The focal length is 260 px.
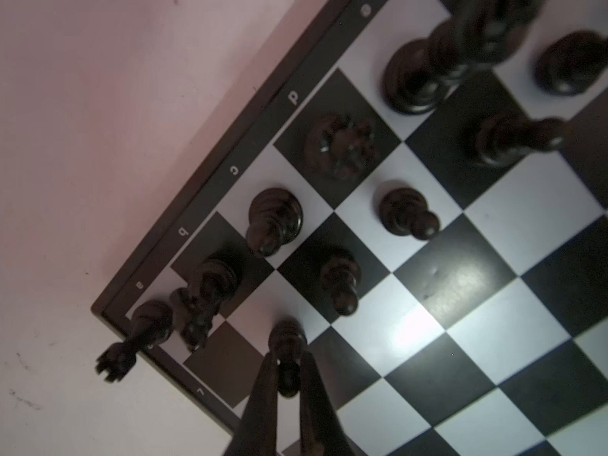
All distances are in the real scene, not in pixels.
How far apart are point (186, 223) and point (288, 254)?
4.2cm

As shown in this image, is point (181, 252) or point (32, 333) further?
point (32, 333)

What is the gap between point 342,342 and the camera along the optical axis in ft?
0.357

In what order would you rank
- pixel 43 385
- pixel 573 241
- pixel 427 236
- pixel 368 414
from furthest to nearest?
pixel 43 385, pixel 368 414, pixel 573 241, pixel 427 236

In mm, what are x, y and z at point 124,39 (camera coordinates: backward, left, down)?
(-97, 74, -72)

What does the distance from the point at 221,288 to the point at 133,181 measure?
0.065 m

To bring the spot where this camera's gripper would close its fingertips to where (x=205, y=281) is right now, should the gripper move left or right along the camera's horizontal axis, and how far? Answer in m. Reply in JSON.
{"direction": "left", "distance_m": 0.028}

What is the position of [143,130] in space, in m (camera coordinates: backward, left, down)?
(-0.105, 0.070, -0.040)

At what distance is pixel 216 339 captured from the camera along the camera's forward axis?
111 mm

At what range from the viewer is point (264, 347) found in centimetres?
11.1

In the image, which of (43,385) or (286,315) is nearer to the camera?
(286,315)

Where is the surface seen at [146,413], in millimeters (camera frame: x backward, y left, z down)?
(-144, 93, 102)

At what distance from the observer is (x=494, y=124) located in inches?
3.18

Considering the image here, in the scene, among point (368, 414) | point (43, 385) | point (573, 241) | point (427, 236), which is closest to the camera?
point (427, 236)

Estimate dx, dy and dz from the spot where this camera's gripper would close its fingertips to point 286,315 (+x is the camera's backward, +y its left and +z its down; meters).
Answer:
(-0.012, -0.001, -0.016)

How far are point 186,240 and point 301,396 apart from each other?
67 mm

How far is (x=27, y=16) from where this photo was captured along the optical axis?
0.313 ft

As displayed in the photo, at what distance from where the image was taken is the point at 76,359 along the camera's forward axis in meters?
0.136

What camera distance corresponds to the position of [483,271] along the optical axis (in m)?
0.099

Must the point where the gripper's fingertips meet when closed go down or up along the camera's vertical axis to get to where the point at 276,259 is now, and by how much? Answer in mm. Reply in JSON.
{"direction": "up", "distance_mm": 38}

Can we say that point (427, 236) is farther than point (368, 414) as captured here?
No

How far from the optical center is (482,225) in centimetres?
9.5

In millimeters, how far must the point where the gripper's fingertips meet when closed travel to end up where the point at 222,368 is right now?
38

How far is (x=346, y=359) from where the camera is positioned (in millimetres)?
111

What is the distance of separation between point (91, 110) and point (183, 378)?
0.398 ft

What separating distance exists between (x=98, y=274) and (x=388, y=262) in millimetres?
140

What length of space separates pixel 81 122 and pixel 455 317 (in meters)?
0.175
